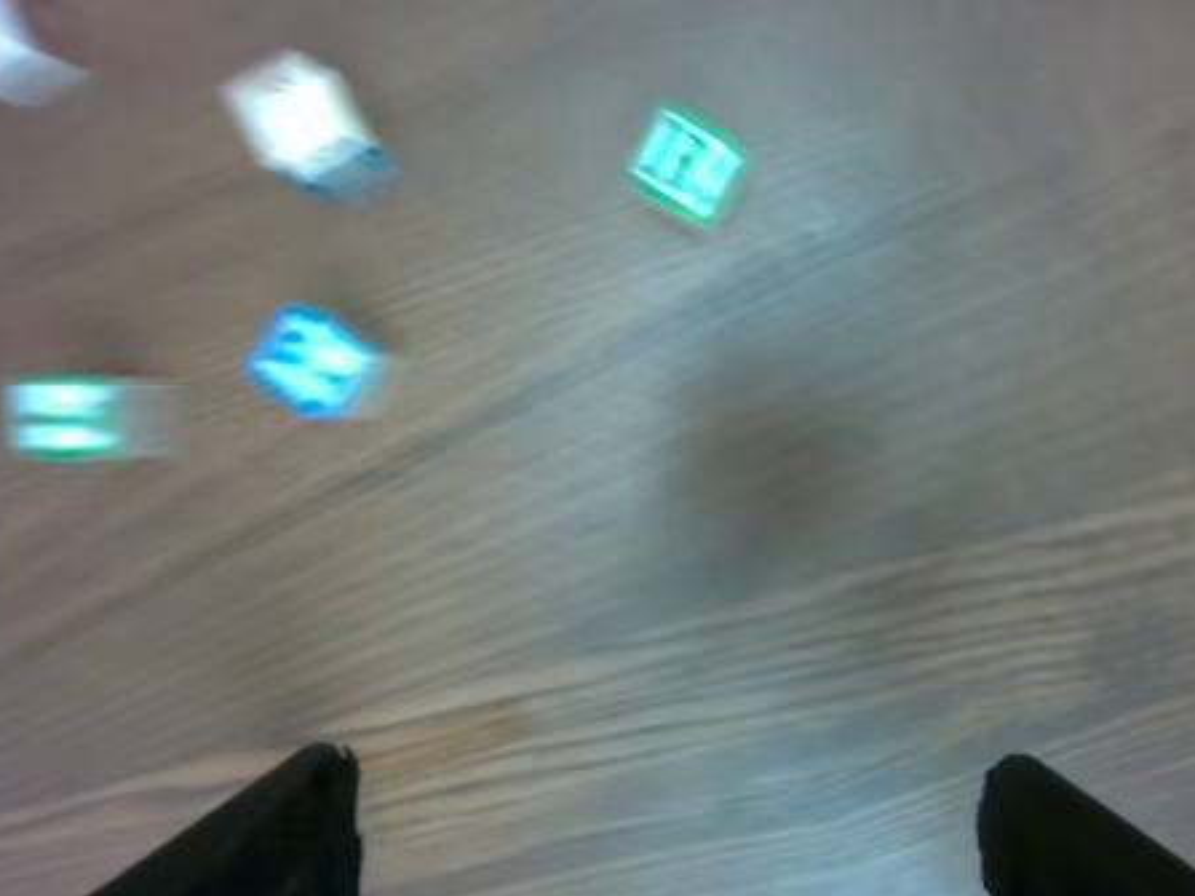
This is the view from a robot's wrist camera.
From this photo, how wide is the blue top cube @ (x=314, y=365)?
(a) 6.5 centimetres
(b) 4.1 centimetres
b

